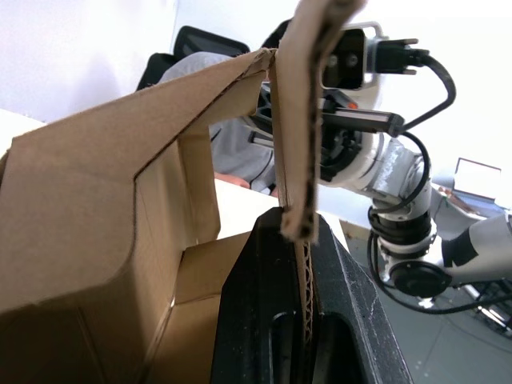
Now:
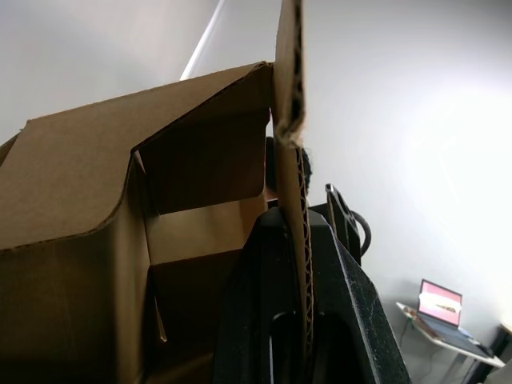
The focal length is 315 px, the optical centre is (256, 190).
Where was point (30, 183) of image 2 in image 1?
moved
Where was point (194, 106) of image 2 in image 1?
on the gripper
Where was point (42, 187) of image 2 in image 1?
moved
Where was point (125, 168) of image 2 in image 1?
on the gripper
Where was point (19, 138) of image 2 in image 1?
on the gripper
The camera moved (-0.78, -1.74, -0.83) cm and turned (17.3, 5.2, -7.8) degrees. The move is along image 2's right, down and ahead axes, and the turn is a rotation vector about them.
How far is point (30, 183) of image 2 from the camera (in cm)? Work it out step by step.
Same point in image 1: it moved, so can't triangulate
Depth ≈ 7.4 cm
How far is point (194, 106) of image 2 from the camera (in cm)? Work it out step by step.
Same point in image 1: it moves with the camera, so can't triangulate
Depth ≈ 7.3 cm
